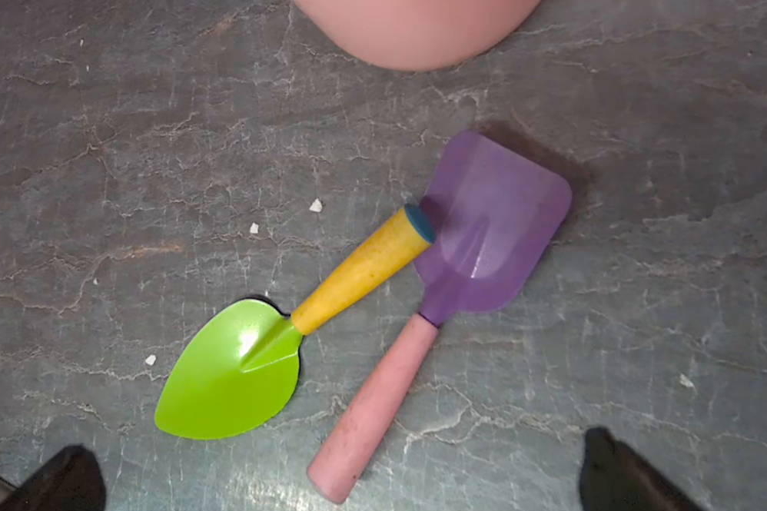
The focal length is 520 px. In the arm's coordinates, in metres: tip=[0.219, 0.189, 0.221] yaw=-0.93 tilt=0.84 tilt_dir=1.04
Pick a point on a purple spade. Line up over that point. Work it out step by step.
Purple spade: at (484, 223)
Where the gripper would land: (492, 394)
Offset right in the picture: about 0.003 m
Offset up in the picture: about 0.085 m
Picture right, in the arm's axes = (cos(yaw), sin(yaw)) = (cos(-0.93), sin(-0.93)) = (0.598, -0.802)
Picture up, in the arm's axes = (-sin(yaw), cos(yaw)) = (0.802, 0.598)
Move = offset right * picture right + offset up * picture up = 0.003 * (0.598, -0.802) + 0.085 * (0.802, 0.598) = (0.070, 0.048) m
New position = tip + move = (0.219, 0.189) + (0.070, 0.048) = (0.289, 0.237) m
Length of the move = sqrt(0.070^2 + 0.048^2) = 0.085 m
Lined up before the move (within 0.02 m)? 0.085 >= 0.02, so no
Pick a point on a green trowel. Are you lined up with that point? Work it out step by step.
Green trowel: at (229, 369)
Where the gripper would land: (492, 394)
Offset right in the picture: about -0.165 m
Offset up in the picture: about 0.010 m
Picture right, in the arm's axes = (cos(yaw), sin(yaw)) = (cos(-0.93), sin(-0.93)) = (0.598, -0.802)
Picture up, in the arm's axes = (-sin(yaw), cos(yaw)) = (0.802, 0.598)
Move = offset right * picture right + offset up * picture up = -0.165 * (0.598, -0.802) + 0.010 * (0.802, 0.598) = (-0.091, 0.138) m
New position = tip + move = (0.219, 0.189) + (-0.091, 0.138) = (0.128, 0.327) m
Length of the move = sqrt((-0.091)^2 + 0.138^2) = 0.165 m
Lined up (within 0.02 m)? 0.165 >= 0.02, so no
